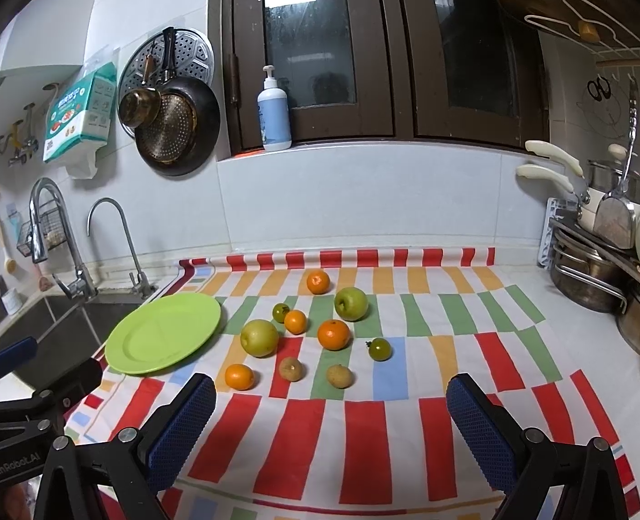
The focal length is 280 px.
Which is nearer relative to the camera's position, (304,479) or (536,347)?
(304,479)

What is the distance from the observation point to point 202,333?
0.381 metres

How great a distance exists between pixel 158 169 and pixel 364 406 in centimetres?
61.5

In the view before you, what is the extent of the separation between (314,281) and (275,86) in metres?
0.400

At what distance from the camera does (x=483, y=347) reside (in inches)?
12.31

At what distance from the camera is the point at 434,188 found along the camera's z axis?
1.681 feet

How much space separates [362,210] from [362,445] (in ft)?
1.423

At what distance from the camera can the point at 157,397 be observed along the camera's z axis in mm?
281

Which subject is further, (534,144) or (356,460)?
(534,144)

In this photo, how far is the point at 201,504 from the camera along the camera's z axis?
158 millimetres

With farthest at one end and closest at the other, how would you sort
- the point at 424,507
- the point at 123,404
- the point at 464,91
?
the point at 464,91
the point at 123,404
the point at 424,507

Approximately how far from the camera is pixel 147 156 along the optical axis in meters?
0.510

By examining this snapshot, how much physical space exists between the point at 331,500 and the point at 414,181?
0.524m

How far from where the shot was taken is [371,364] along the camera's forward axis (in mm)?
318

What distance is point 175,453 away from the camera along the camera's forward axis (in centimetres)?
6.4

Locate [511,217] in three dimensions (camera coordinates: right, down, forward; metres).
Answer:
(0.412, -0.106, 0.504)

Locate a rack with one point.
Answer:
(626, 265)

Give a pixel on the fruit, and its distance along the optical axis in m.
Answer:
[259, 338], 0.333 m

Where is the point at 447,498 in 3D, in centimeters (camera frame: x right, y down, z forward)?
(10.4, 19.2, 14.7)
